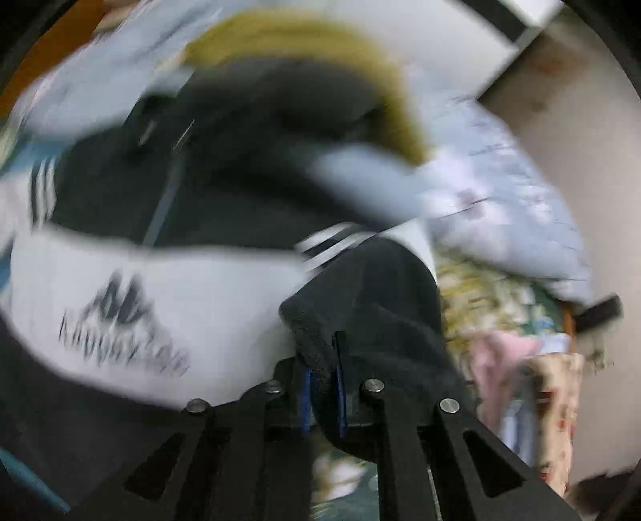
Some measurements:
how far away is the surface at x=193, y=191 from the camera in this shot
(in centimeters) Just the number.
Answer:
22.2
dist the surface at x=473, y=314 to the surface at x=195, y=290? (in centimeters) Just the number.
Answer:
35.6
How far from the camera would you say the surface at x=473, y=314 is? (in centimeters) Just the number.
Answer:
31.0
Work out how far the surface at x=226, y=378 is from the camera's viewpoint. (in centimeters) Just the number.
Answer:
15.8
